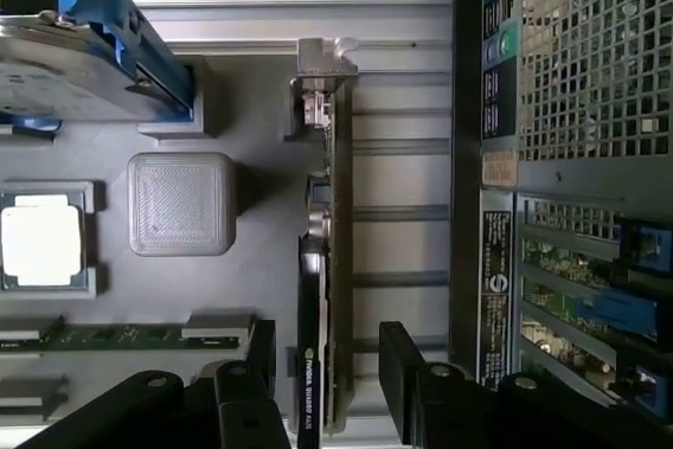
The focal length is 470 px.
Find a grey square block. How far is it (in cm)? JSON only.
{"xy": [181, 204], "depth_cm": 12.7}
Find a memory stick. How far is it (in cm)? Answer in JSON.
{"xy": [109, 337], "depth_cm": 25.3}
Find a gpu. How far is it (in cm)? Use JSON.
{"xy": [324, 257], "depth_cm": 19.5}
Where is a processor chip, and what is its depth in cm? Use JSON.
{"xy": [46, 239], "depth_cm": 24.9}
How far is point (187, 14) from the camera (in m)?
0.270
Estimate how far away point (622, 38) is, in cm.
14.8
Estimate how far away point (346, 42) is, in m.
0.145
